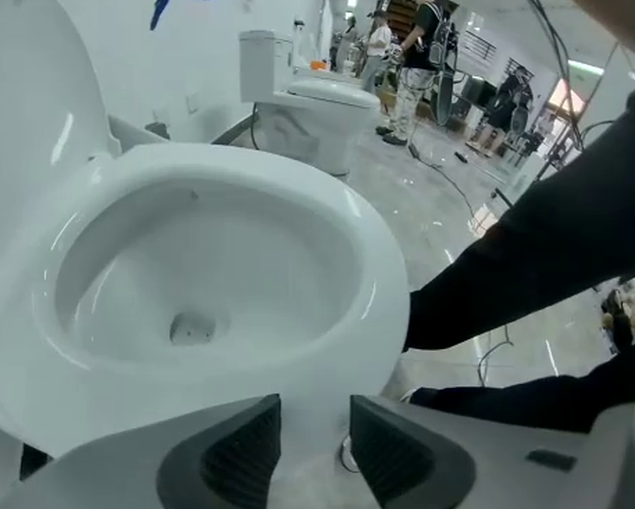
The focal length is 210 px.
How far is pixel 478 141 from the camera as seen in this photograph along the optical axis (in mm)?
2791

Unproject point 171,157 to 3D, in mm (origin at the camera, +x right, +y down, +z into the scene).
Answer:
(-191, -136, 242)

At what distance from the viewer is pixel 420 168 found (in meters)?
1.545

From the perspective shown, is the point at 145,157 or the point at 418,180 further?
the point at 418,180

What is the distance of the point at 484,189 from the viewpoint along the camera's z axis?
5.363ft

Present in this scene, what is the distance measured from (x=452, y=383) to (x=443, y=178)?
1547mm

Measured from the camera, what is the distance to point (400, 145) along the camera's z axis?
5.964 feet

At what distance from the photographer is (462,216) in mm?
1217

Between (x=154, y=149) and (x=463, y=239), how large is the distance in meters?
1.309

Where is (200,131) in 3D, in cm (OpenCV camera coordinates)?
(-59.9, -66.8, 97.6)

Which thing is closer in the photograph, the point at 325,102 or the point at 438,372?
the point at 438,372

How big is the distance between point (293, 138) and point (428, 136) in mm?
2075

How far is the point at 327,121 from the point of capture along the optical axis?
95.8 centimetres

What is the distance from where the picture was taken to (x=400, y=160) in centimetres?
156.7

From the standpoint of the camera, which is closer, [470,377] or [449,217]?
[470,377]

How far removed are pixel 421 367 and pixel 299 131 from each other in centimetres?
119.8

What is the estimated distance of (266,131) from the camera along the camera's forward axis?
1113 millimetres
